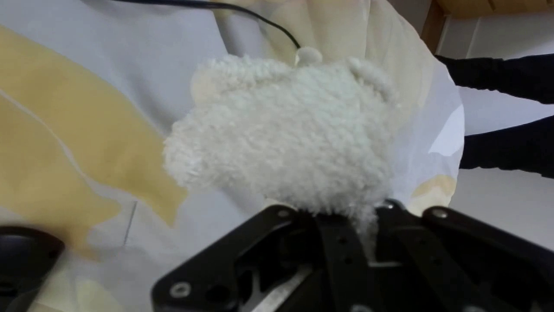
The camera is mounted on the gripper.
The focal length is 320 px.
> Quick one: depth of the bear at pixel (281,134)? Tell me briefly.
Looking through the camera, the bear at pixel (281,134) is about 120 mm away.
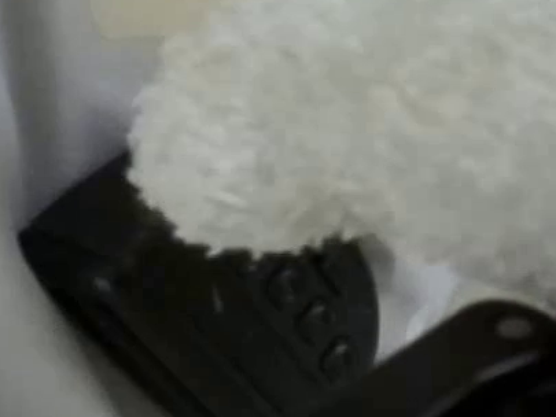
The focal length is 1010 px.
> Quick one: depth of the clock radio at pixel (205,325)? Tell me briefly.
Looking through the camera, the clock radio at pixel (205,325) is about 248 mm away.
